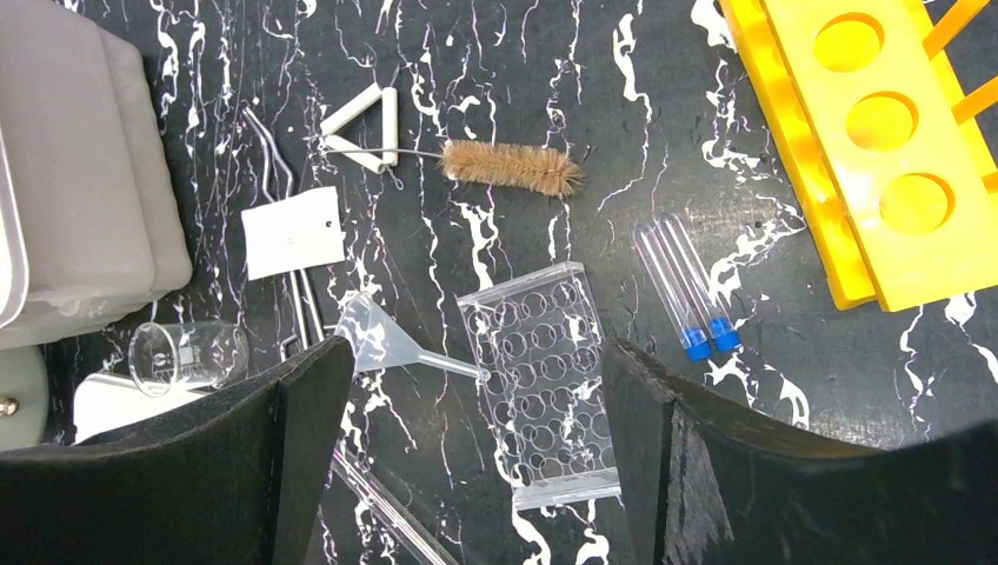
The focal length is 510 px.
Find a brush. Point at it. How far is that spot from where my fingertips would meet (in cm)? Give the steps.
Where the fingertips would meet: at (472, 348), depth ≈ 14.9 cm
Brush: at (538, 170), depth ≈ 31.1 cm
Ahead = object depth − fingertip depth = 31.1 − 14.9 = 16.2 cm
Right of the fingertips ≈ 3.1 cm
Down from the fingertips ≈ -8.9 cm
Total distance = √(ahead² + right² + down²) = √(16.2² + 3.1² + (-8.9)²) = 18.7 cm
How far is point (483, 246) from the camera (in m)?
0.348
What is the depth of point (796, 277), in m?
0.273
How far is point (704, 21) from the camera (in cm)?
28.9
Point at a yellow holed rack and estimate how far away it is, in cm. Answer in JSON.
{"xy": [867, 108], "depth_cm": 18.7}
